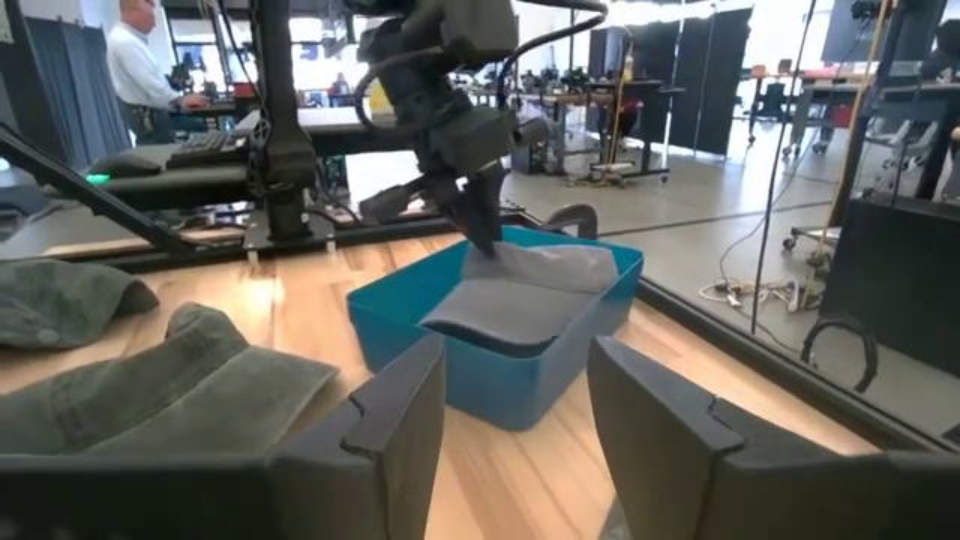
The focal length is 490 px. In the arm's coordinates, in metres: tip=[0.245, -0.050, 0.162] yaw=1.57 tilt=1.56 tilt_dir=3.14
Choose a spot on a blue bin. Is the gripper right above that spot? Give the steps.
Blue bin: pixel (504, 389)
Spot straight below the gripper: below the image
Offset right in the image ≈ 0.009 m
Offset up in the image ≈ 0.190 m
Image right, in the arm's axes = (cos(yaw), sin(yaw)) = (cos(1.57), sin(1.57)) = (0.001, 1.000)
Image up, in the arm's axes = (-sin(yaw), cos(yaw)) = (-1.000, 0.001)
Move = offset right × image right + offset up × image up = 0.009 × (0.001, 1.000) + 0.190 × (-1.000, 0.001) = (-0.190, 0.009) m
New position = tip + move = (0.245, -0.050) + (-0.190, 0.009) = (0.055, -0.041) m
Distance to move = √((-0.190)² + 0.009²) = 0.190 m
Lined up (within 0.02 m)? 0.190 ≥ 0.02, so no
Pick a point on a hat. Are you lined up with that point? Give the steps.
Hat: pixel (207, 395)
Spot straight below the gripper: below the image
Offset right in the image ≈ -0.196 m
Offset up in the image ≈ 0.185 m
Image right, in the arm's axes = (cos(yaw), sin(yaw)) = (cos(1.57), sin(1.57)) = (0.001, 1.000)
Image up, in the arm's axes = (-sin(yaw), cos(yaw)) = (-1.000, 0.001)
Move = offset right × image right + offset up × image up = -0.196 × (0.001, 1.000) + 0.185 × (-1.000, 0.001) = (-0.185, -0.196) m
New position = tip + move = (0.245, -0.050) + (-0.185, -0.196) = (0.060, -0.246) m
Distance to move = √((-0.185)² + (-0.196)²) = 0.270 m
Lined up (within 0.02 m)? 0.270 ≥ 0.02, so no
